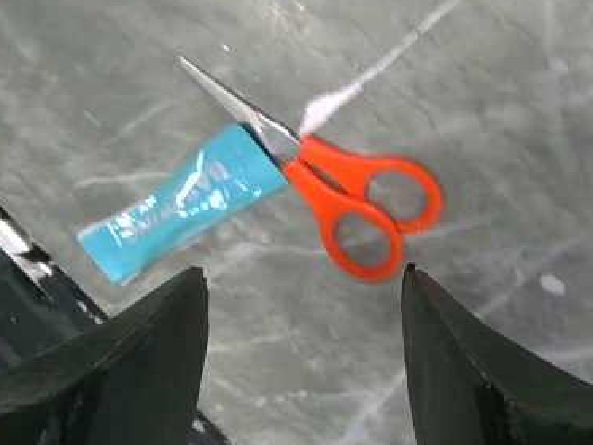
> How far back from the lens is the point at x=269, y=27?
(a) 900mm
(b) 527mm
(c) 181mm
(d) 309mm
c
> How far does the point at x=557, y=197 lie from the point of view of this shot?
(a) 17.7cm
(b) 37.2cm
a
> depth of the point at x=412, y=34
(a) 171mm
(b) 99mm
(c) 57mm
a
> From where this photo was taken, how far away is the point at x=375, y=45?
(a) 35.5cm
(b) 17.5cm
b
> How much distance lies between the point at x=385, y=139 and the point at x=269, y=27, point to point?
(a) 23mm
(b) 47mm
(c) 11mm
b
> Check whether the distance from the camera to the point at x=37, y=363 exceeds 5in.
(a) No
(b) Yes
a
